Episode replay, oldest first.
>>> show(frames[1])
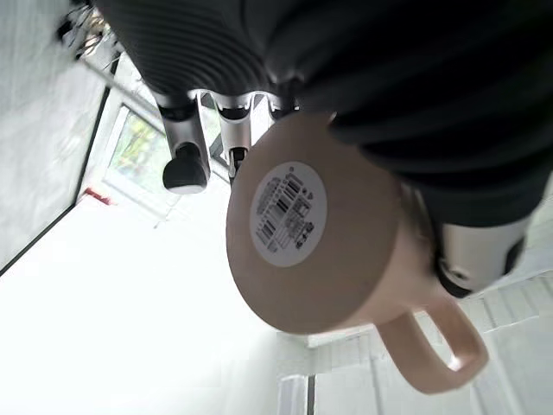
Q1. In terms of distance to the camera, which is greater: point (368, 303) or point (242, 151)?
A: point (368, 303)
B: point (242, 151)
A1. B

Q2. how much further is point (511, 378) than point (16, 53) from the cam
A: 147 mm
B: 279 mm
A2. B

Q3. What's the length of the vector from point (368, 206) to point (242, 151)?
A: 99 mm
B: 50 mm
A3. A

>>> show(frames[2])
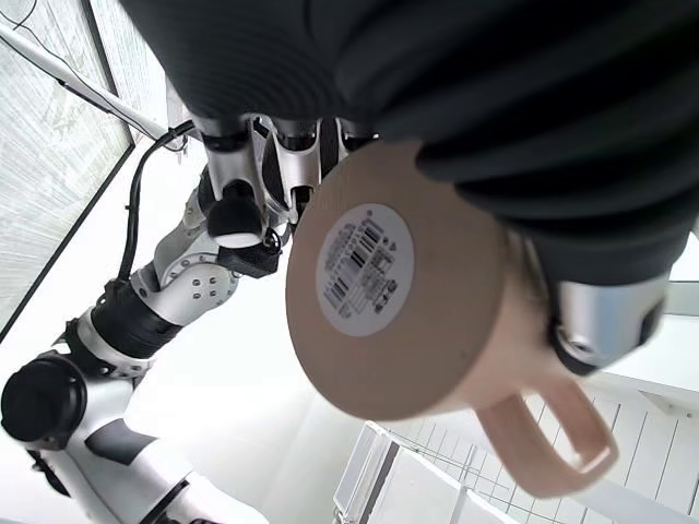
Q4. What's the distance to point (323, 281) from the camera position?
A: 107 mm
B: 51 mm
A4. A

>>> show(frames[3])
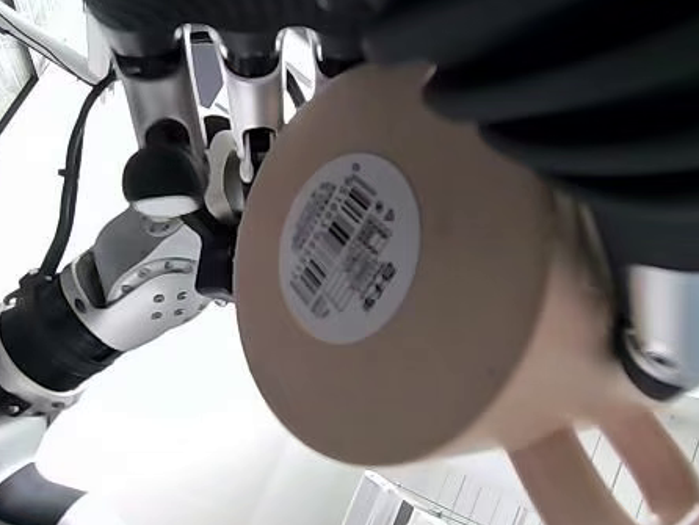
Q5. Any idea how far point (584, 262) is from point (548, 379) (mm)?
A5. 20 mm

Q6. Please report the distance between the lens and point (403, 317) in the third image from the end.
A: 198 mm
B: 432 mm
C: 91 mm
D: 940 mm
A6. C

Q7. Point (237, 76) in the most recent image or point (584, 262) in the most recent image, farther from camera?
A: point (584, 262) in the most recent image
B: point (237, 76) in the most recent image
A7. B

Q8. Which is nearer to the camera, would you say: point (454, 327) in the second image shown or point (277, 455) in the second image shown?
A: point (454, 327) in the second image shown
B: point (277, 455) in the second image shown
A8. A

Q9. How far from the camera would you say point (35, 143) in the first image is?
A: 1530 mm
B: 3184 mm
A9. A

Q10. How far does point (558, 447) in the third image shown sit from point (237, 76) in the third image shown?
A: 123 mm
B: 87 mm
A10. A

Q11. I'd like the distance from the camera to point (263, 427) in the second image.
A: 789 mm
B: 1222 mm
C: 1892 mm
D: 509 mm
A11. C

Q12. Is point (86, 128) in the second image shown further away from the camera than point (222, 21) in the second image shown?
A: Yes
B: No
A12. A

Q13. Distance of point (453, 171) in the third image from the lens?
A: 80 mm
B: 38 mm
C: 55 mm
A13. A

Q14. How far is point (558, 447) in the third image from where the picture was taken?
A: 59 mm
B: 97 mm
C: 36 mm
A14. B

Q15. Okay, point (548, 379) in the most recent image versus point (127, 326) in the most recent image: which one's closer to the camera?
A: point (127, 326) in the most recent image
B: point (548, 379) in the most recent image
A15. B

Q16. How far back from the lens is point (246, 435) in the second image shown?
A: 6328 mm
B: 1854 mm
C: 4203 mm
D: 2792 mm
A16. B

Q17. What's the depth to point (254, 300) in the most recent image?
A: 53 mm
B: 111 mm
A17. B

